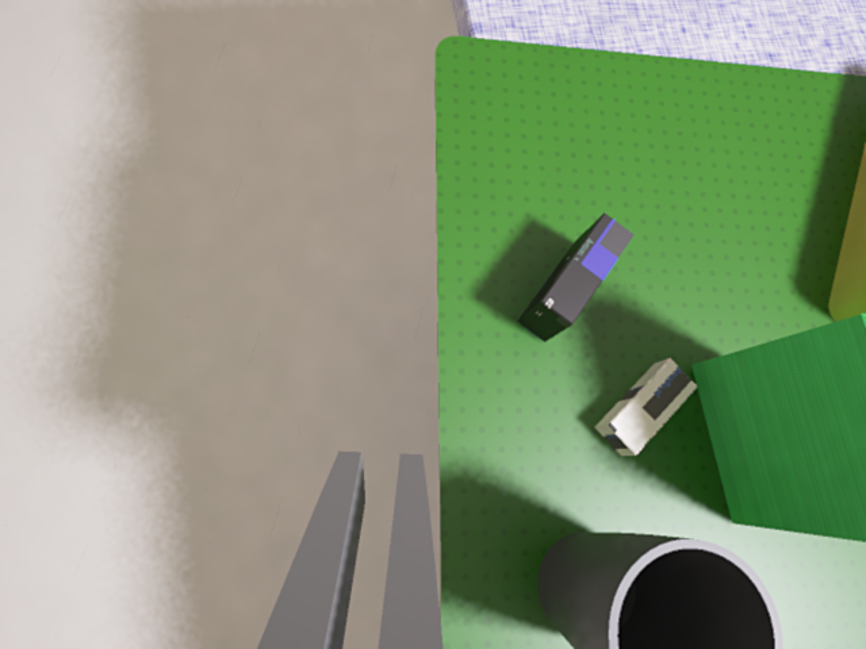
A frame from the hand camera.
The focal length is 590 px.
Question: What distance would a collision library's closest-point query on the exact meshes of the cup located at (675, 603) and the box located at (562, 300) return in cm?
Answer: 10.5 cm

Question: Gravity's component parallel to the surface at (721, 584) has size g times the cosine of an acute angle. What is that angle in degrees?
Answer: 3 degrees

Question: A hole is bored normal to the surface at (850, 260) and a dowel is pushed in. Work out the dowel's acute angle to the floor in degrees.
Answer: 0 degrees

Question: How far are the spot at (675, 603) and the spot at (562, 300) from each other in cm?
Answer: 15.9 cm

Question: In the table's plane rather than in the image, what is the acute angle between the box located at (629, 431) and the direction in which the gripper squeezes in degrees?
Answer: 46 degrees

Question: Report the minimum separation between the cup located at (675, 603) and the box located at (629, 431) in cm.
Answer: 4.5 cm

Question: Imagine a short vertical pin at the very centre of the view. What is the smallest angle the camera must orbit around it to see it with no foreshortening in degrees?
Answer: 74 degrees

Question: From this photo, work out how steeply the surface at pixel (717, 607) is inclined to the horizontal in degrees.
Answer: 86 degrees

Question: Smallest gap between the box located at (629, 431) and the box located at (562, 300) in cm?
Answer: 5.6 cm

